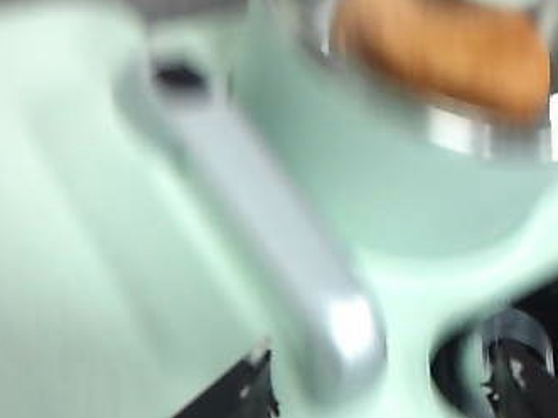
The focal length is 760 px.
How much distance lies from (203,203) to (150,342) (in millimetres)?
53

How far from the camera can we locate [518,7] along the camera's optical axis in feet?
0.878

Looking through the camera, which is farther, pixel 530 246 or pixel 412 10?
pixel 530 246

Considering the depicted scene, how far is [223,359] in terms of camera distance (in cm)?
23.7

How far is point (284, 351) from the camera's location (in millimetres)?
238

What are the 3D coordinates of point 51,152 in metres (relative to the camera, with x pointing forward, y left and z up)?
(0.275, 0.077, 0.019)

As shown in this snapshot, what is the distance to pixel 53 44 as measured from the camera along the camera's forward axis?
0.306m

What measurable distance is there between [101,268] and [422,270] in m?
0.128

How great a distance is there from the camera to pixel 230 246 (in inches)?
10.19

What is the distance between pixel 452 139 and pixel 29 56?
161mm

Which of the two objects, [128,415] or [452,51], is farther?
[452,51]

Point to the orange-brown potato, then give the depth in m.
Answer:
(444, 41), 0.282 m

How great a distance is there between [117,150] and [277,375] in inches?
3.97

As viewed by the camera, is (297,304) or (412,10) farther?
(412,10)

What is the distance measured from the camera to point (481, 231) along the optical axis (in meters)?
0.296

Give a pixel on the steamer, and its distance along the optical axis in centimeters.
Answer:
[407,145], 25.1 centimeters

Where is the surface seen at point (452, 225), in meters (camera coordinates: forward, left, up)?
(0.284, -0.065, -0.006)

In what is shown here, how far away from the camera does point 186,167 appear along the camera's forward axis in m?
0.271

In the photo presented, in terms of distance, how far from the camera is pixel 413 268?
310mm
